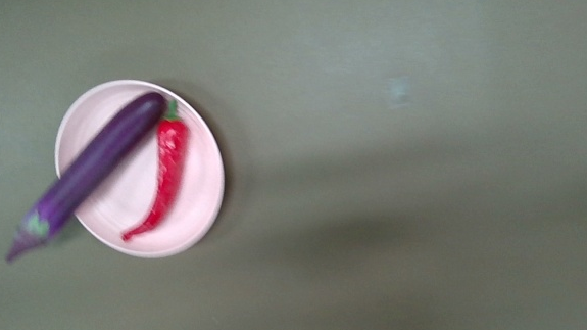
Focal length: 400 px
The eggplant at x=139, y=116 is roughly 3.3 centimetres across.
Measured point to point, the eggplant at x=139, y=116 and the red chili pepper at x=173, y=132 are 3.7 centimetres apart.
